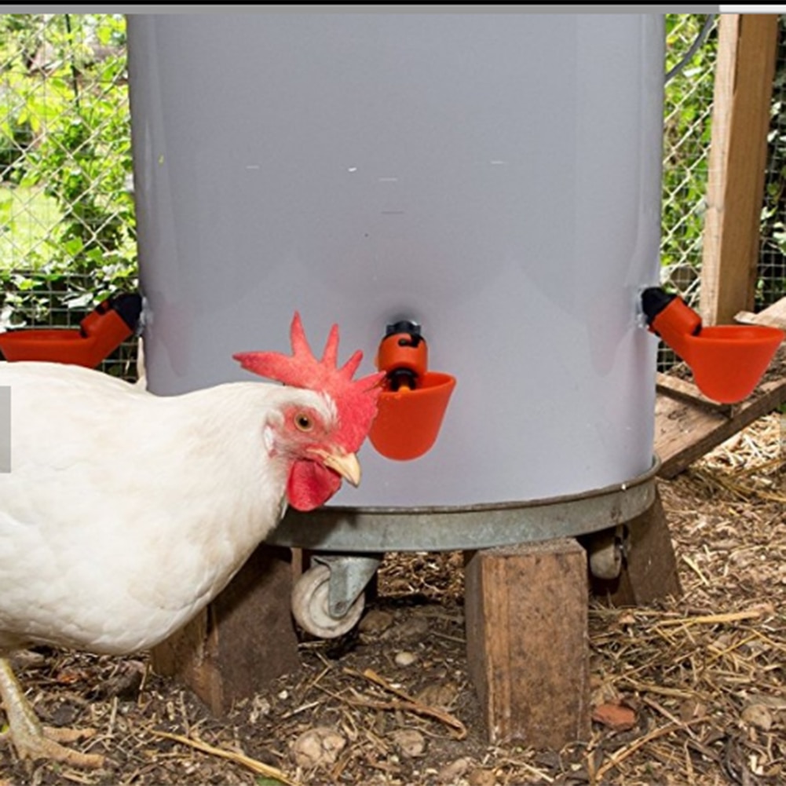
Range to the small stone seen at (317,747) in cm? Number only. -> 137
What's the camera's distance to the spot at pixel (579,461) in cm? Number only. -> 136
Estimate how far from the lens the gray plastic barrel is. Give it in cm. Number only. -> 129
